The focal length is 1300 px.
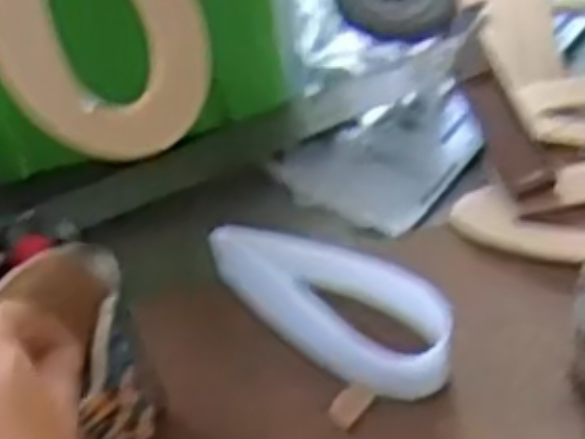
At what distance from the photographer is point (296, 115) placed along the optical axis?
734 millimetres

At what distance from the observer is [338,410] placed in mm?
626

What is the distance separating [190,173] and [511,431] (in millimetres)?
235

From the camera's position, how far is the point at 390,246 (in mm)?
674

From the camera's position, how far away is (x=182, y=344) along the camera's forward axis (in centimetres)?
65.1

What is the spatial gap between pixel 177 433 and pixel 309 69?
0.236 meters

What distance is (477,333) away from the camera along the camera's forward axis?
0.642 m

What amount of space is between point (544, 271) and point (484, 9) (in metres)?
0.196

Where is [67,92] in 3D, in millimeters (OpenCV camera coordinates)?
(-95, -54, 568)

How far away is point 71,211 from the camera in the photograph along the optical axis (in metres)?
0.717

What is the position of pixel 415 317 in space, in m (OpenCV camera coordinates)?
(0.058, 0.046, 0.608)

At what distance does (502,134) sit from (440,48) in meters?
0.078

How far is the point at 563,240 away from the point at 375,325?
11.8 cm

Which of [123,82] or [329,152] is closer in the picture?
[123,82]

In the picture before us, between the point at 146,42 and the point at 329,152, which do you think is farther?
the point at 329,152

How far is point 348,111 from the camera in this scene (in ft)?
2.396

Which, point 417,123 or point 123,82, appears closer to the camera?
point 123,82

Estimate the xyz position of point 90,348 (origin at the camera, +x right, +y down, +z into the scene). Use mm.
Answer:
(-85, 55, 558)

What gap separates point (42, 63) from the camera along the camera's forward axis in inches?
22.56

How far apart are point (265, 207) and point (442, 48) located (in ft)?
0.450

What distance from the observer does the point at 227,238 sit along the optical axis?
2.124 feet
